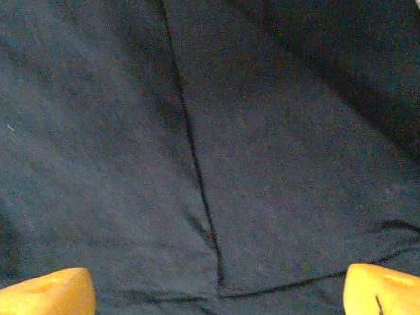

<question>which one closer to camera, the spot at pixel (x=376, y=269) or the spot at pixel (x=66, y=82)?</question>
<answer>The spot at pixel (x=376, y=269)</answer>
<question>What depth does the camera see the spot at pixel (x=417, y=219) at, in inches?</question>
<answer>5.1 inches</answer>
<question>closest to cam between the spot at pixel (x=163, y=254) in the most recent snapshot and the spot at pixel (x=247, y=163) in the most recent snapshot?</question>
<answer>The spot at pixel (x=247, y=163) in the most recent snapshot</answer>
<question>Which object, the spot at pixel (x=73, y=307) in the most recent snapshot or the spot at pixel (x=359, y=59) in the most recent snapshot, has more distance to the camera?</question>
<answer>The spot at pixel (x=359, y=59) in the most recent snapshot</answer>
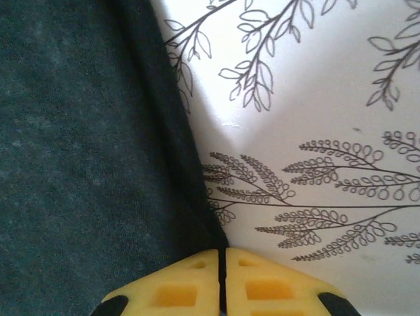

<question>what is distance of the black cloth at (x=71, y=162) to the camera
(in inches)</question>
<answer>3.9 inches</answer>
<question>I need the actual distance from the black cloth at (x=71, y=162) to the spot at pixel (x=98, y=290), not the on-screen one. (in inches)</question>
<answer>2.2 inches</answer>
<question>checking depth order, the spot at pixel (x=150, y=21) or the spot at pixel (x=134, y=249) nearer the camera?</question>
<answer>The spot at pixel (x=150, y=21)</answer>
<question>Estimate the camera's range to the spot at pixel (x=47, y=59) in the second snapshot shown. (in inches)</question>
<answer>3.4 inches</answer>
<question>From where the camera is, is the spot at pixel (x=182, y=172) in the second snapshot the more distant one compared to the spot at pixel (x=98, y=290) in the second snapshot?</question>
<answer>No</answer>
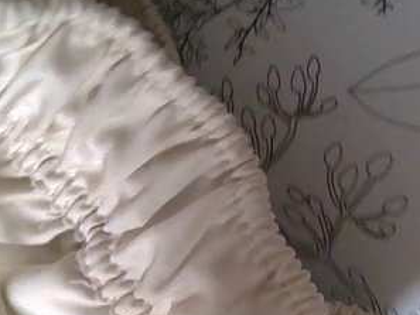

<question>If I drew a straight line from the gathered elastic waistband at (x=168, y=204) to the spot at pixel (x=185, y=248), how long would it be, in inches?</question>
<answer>0.4 inches</answer>
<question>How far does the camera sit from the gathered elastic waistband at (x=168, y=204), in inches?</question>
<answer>4.3 inches</answer>
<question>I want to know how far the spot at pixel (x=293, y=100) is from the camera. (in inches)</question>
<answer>4.4 inches</answer>
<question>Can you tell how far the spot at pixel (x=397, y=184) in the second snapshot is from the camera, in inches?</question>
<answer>2.5 inches</answer>
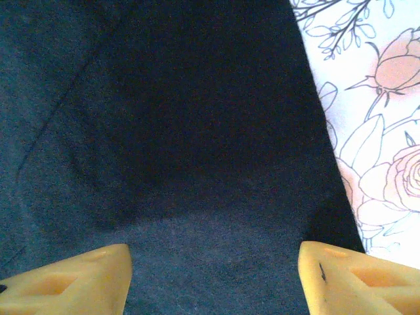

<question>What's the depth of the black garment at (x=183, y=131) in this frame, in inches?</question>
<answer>3.8 inches</answer>
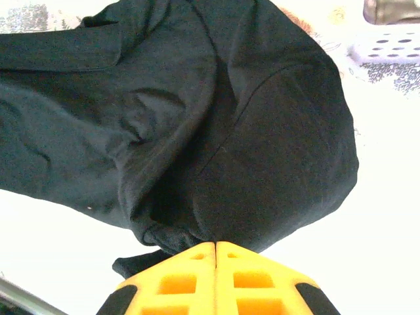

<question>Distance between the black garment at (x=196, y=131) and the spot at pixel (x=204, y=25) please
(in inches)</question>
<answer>5.0 inches</answer>
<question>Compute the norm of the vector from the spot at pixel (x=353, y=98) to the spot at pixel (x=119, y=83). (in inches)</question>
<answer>10.8 inches</answer>
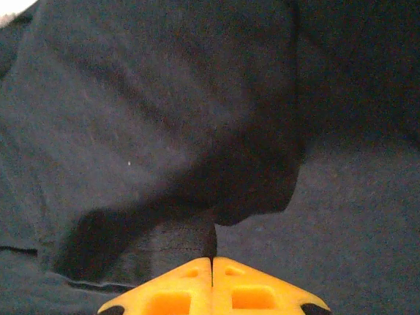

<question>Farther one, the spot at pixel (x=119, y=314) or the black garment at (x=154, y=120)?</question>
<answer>The black garment at (x=154, y=120)</answer>
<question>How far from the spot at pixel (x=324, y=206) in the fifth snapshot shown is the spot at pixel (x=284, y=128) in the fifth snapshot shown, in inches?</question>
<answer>2.9 inches</answer>
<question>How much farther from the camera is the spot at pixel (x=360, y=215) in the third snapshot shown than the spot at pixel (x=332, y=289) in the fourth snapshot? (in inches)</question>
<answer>1.6 inches</answer>
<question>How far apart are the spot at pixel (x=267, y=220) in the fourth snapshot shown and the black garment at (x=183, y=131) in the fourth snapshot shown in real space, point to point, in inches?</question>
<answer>1.9 inches</answer>
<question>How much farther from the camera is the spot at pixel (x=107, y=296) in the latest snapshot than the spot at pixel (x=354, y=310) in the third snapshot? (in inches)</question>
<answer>4.1 inches</answer>
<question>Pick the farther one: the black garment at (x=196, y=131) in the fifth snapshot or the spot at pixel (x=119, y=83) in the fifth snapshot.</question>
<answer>The spot at pixel (x=119, y=83) in the fifth snapshot</answer>
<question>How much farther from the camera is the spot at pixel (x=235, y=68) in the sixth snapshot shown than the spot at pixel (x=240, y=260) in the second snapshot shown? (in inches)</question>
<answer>2.0 inches</answer>
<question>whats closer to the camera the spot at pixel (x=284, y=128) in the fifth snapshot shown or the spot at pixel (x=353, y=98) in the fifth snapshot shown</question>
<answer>The spot at pixel (x=284, y=128) in the fifth snapshot shown</answer>
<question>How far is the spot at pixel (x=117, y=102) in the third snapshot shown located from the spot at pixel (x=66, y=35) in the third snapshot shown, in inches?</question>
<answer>0.6 inches</answer>
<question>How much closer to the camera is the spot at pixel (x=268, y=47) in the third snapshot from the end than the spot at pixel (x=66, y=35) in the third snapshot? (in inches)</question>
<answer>1.1 inches</answer>
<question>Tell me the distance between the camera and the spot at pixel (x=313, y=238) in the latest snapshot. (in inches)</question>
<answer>5.7 inches</answer>
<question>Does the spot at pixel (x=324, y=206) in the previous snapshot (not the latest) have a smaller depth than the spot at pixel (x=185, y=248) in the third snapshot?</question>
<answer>No</answer>
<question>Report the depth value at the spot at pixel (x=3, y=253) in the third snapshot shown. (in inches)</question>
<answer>5.3 inches</answer>
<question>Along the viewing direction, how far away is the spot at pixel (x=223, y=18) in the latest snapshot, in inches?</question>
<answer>5.1 inches</answer>
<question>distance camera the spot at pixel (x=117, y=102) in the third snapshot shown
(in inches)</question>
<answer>4.4 inches</answer>
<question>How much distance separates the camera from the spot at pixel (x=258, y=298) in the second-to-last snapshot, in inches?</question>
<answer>2.3 inches</answer>
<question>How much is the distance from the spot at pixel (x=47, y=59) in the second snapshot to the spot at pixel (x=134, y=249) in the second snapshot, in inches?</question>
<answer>2.6 inches</answer>
